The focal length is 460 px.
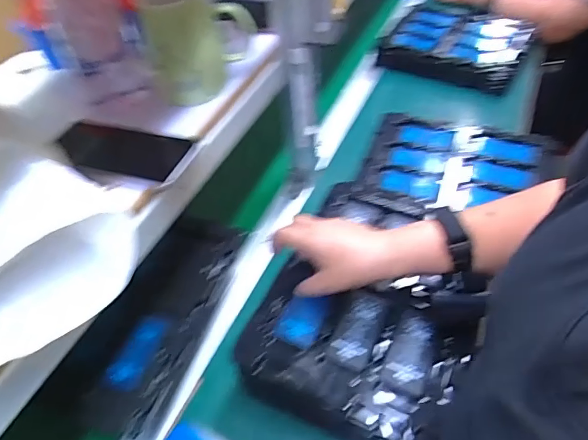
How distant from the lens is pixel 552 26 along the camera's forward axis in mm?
929

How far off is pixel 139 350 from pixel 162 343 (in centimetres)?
3.1

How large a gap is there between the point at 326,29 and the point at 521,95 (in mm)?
503

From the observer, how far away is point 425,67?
3.052ft

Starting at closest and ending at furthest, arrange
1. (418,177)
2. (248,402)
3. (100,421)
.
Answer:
(100,421) < (248,402) < (418,177)

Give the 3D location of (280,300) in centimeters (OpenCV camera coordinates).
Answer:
(-1.5, 8.8, 49.7)

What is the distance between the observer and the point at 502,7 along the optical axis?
3.308ft

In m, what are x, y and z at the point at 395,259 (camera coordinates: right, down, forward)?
(0.096, 0.038, 0.430)

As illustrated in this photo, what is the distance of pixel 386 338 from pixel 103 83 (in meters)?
0.460

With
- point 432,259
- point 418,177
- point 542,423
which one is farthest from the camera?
point 418,177

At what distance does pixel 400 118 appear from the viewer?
796 millimetres

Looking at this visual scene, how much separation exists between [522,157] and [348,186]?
0.297 m

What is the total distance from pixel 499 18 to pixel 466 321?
800 millimetres

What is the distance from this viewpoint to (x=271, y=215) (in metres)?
0.745

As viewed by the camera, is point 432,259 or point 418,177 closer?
point 432,259

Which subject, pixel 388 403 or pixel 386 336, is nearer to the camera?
pixel 388 403

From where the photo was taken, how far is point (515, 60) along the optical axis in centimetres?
92.0

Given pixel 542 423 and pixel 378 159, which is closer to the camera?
pixel 542 423

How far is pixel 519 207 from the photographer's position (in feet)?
1.386

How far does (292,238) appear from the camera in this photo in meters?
0.475

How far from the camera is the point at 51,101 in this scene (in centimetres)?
58.5

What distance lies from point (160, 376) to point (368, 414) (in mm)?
224

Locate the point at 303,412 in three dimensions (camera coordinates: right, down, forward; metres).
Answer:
(0.011, 0.222, 0.525)
